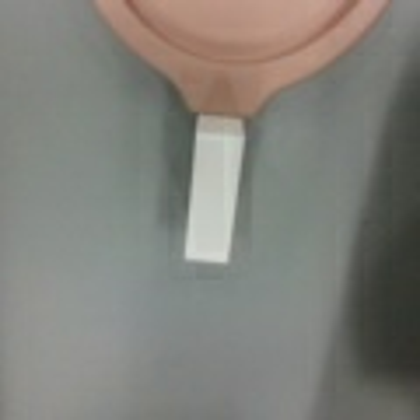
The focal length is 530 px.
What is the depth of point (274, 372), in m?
0.31
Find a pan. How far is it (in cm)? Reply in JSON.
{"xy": [246, 26], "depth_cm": 22.4}
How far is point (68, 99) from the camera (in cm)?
24.5
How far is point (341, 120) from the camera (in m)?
0.25
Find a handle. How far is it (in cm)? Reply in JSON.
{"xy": [215, 187], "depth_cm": 21.6}
